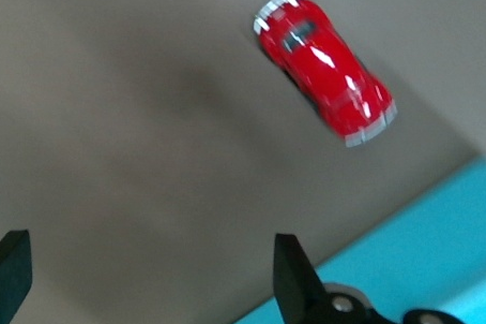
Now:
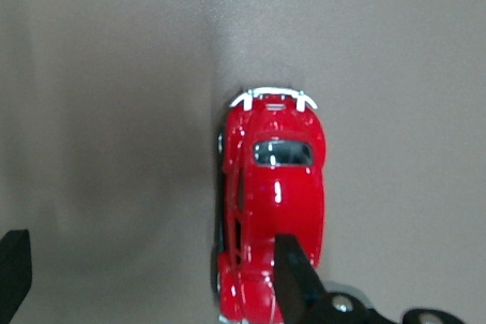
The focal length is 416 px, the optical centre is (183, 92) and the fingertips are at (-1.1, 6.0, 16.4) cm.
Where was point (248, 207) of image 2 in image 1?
[306, 76]
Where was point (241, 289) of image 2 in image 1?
[341, 117]
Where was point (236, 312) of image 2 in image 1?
[351, 129]
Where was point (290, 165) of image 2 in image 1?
[311, 38]
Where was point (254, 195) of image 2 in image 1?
[306, 68]
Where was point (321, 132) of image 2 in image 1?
[316, 6]
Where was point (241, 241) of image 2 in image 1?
[318, 97]
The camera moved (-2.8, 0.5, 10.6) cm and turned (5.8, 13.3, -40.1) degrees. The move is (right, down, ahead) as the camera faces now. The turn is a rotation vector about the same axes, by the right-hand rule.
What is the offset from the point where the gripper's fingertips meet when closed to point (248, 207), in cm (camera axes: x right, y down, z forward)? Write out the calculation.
Match in image 1: (306, 76)
Lens distortion: small
Without the rotation = (306, 76) rotated by (-5.8, -13.3, 40.1) degrees = (182, 164)
Parallax in x = 182 - 248 = -66 px
Pixels from centre = 182 - 183 = -1 px
Depth = (focal length * move right - pixels from centre * move ahead) / parallax = (416 * (-2.8) - (-1) * 10.6) / (-66) = (-1164.8 - (-10.6)) / (-66) = -1154.2 / (-66) = 17.5 cm
Right of the camera = (x - centre x) * depth / focal length = (248 - 183) * 17.5 / 416 = 2.7 cm
Down from the camera = (y - centre y) * depth / focal length = (207 - 92) * 17.5 / 416 = 4.8 cm
From the fingertips = (right, down, depth) - fingertips = (2.7, 4.8, 17.5) - (-1.1, 6.0, 16.4) = (3.8, -1.2, 1.1) cm
Between the fingers? maybe
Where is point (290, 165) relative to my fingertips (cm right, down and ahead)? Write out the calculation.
Match in image 1: (311, 38)
Lens distortion: small
Without the rotation = (311, 38) rotated by (-5.8, -13.3, 40.1) degrees = (208, 138)
Parallax in x = 208 - 290 = -82 px
Pixels from centre = 208 - 183 = 25 px
Depth = (focal length * move right - pixels from centre * move ahead) / parallax = (416 * (-2.8) - 25 * 10.6) / (-82) = (-1164.8 - 265) / (-82) = -1429.8 / (-82) = 17.4 cm
Right of the camera = (x - centre x) * depth / focal length = (290 - 183) * 17.4 / 416 = 4.5 cm
Down from the camera = (y - centre y) * depth / focal length = (165 - 92) * 17.4 / 416 = 3.1 cm
From the fingertips = (right, down, depth) - fingertips = (4.5, 3.1, 17.4) - (-1.1, 6.0, 16.4) = (5.6, -2.9, 1.0) cm
Between the fingers? no
